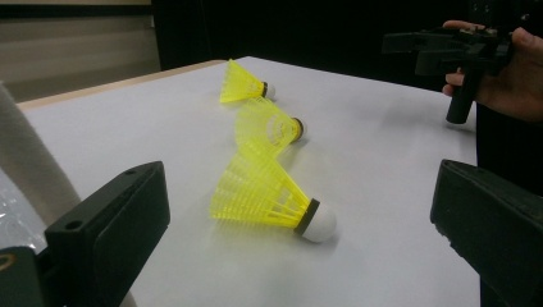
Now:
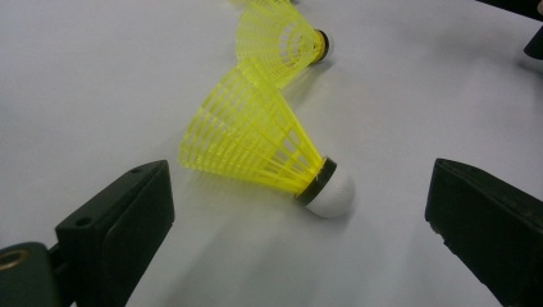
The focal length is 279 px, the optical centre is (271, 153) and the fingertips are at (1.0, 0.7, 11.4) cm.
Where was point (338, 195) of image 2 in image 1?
[324, 221]
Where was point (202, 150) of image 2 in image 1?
[228, 199]
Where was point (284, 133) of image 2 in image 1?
[281, 183]
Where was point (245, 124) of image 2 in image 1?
[255, 178]
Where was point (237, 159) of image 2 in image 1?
[251, 203]
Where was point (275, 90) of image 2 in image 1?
[271, 155]
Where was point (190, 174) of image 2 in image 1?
[214, 225]
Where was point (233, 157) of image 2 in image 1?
[249, 202]
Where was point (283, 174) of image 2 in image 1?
[284, 212]
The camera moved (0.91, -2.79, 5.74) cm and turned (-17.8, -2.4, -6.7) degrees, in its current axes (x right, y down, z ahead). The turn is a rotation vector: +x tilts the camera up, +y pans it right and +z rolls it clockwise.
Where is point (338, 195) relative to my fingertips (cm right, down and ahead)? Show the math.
Same point in image 1: (324, 221)
Lens distortion: small
With the camera's turn undone = (324, 221) rotated by (17.8, 2.4, 6.7) degrees = (331, 140)
Parallax in y = 140 - 195 = -55 px
Pixels from centre = 140 - 153 = -13 px
Depth = (focal length × move down - pixels from centre × move ahead) / parallax = (279 × (-2.79) - (-13) × 5.74) / (-55) = (-778.41 - (-74.62)) / (-55) = -703.79 / (-55) = 12.8 cm
Right of the camera = (x - centre x) × depth / focal length = (338 - 271) × 12.8 / 279 = 3.1 cm
Down from the camera = (y - centre y) × depth / focal length = (195 - 153) × 12.8 / 279 = 1.9 cm
From the fingertips = (right, down, depth) - fingertips = (3.1, 1.9, 12.8) - (1.0, 0.7, 11.4) = (2.1, 1.2, 1.4) cm
Would closing now pinch that exact spot? maybe
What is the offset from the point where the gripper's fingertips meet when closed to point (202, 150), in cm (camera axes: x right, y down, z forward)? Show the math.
Same point in image 1: (228, 199)
Lens distortion: small
With the camera's turn undone = (228, 199) rotated by (17.8, 2.4, 6.7) degrees = (240, 107)
Parallax in y = 107 - 150 = -43 px
Pixels from centre = 107 - 153 = -46 px
Depth = (focal length × move down - pixels from centre × move ahead) / parallax = (279 × (-2.79) - (-46) × 5.74) / (-43) = (-778.41 - (-264.04)) / (-43) = -514.37 / (-43) = 12.0 cm
Right of the camera = (x - centre x) × depth / focal length = (202 - 271) × 12.0 / 279 = -3.0 cm
Down from the camera = (y - centre y) × depth / focal length = (150 - 153) × 12.0 / 279 = -0.1 cm
From the fingertips = (right, down, depth) - fingertips = (-3.0, -0.1, 12.0) - (1.0, 0.7, 11.4) = (-4.0, -0.8, 0.6) cm
Would closing now pinch that exact spot? maybe
